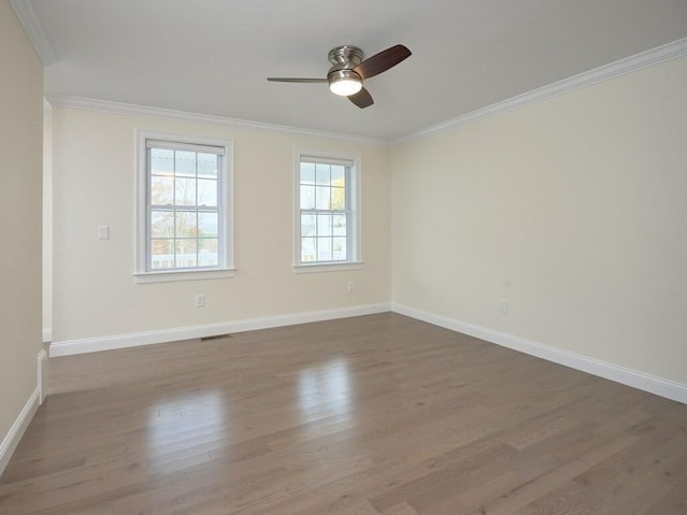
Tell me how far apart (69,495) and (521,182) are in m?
4.02

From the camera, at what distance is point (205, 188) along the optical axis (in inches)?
169

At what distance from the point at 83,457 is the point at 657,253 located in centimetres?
391

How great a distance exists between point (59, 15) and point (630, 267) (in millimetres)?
4286

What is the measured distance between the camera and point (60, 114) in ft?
11.6

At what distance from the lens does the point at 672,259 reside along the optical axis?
2654mm

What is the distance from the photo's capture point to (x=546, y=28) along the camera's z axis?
2381 mm

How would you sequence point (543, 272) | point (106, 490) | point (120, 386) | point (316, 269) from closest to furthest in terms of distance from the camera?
point (106, 490) → point (120, 386) → point (543, 272) → point (316, 269)

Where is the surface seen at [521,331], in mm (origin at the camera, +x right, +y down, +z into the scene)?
(1780, 740, 3706)

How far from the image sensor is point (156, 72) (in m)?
3.02

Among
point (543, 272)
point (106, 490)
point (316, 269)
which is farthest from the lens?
point (316, 269)

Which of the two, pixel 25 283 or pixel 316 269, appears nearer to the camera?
pixel 25 283

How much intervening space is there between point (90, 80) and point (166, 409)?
110 inches

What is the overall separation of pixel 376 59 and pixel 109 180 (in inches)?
117

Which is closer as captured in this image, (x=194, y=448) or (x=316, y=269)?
(x=194, y=448)

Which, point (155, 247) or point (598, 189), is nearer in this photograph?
point (598, 189)

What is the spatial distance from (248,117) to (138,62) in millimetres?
1438

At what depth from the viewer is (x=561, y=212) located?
3.32 m

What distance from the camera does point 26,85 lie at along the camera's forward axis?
2.27 meters

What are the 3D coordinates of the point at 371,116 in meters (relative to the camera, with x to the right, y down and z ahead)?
(0.32, -1.59, 4.19)

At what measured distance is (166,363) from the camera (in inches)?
132

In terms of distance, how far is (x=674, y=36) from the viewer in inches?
96.6

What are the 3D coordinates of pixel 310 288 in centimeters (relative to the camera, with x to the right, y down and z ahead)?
(-44, 41, 489)
